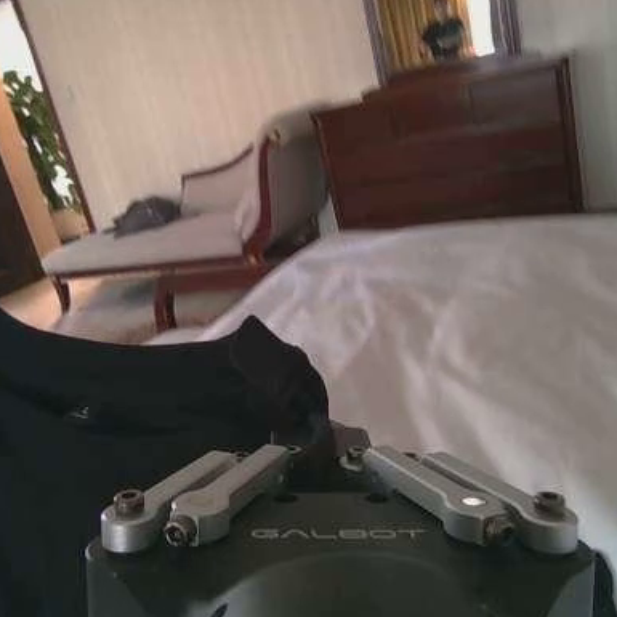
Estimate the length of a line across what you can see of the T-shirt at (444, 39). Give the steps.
Actual size: about 20.1 cm
Endpoints: (422, 39), (463, 39)
Size in the image = 463 - 422 = 41 px
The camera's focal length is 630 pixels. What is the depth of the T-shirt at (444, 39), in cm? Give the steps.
Distance = focal length * actual size / size in the image = 630 * 20.1 / 41 = 308.9 cm
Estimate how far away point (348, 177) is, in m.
3.092
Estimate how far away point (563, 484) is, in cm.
56.6
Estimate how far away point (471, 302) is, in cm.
100.8
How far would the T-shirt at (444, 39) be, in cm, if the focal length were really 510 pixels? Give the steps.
Distance = focal length * actual size / size in the image = 510 * 20.1 / 41 = 250.0 cm
